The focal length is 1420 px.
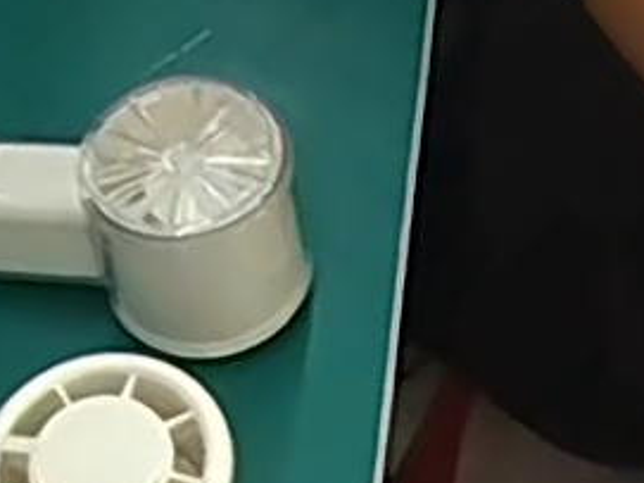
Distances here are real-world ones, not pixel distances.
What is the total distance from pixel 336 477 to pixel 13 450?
99mm

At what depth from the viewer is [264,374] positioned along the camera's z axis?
402 mm

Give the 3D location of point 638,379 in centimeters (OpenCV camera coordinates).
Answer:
(14.4, 6.3, 65.4)

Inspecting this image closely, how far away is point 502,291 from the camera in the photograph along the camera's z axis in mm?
663

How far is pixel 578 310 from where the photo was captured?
651mm

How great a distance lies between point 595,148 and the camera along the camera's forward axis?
609mm

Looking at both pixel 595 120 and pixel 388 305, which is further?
pixel 595 120

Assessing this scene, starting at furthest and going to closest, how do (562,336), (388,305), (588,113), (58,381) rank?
(562,336), (588,113), (388,305), (58,381)

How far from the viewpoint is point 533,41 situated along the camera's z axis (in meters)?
0.60

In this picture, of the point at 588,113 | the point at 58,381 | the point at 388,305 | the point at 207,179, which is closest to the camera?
the point at 58,381

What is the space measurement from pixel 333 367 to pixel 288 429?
0.076 feet

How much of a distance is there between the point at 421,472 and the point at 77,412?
71.1 cm

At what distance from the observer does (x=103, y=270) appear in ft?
1.27

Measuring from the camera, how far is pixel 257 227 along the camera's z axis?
0.38m

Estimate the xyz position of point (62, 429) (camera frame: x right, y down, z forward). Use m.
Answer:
(-0.059, 0.043, 0.322)

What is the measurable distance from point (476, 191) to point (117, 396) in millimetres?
342

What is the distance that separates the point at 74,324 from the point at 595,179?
28.8 cm

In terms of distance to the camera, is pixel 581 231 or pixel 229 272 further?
pixel 581 231

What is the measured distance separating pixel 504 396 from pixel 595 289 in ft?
0.33

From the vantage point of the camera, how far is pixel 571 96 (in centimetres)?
60.2

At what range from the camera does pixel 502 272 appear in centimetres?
65.8

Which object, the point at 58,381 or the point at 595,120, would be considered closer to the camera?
the point at 58,381

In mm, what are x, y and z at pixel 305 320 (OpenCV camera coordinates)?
(-5, 23, 412)
